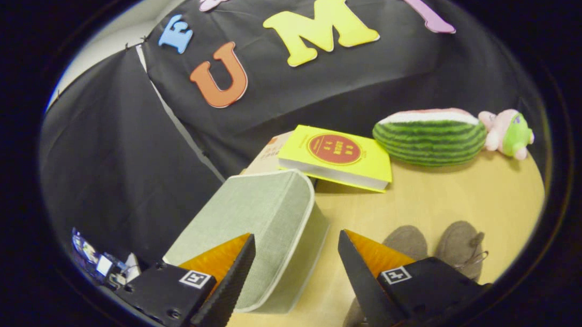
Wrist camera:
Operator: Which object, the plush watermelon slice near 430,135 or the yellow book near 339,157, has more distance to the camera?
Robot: the yellow book
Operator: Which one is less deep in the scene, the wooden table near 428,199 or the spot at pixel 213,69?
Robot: the wooden table near 428,199
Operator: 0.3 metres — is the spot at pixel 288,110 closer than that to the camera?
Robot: no
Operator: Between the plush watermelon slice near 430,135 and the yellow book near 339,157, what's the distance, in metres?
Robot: 0.218 metres
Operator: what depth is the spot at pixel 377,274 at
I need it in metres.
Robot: 0.068 metres
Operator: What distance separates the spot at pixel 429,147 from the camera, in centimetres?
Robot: 27.2 centimetres
